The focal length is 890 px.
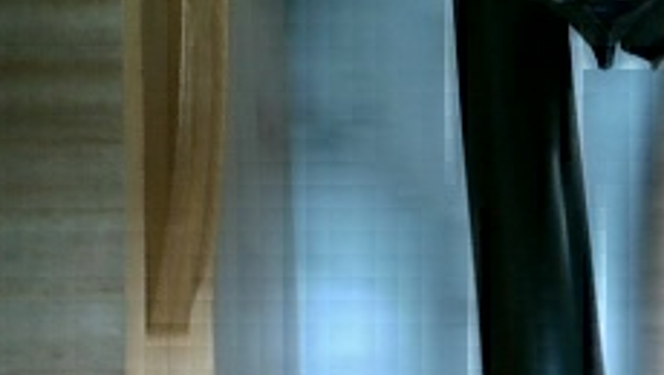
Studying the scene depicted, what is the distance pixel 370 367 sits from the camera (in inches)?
8.59

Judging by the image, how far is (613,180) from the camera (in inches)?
8.66

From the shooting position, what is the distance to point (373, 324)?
0.722ft

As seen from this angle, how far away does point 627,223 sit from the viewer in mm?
217

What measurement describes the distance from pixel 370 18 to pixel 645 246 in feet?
0.30

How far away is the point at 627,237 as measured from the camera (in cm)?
21.6

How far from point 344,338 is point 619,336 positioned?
6.8 centimetres

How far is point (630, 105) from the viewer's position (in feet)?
0.73

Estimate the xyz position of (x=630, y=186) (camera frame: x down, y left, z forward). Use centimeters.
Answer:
(-0.1, -7.6, 21.9)

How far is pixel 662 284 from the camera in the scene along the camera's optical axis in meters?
0.21

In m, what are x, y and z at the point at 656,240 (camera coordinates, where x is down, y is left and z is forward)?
(0.013, -0.081, 0.216)

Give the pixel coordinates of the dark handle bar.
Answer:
[529, 318]

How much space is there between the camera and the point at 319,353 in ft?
0.72

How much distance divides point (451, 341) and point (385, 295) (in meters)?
0.02

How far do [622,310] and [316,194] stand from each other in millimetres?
82
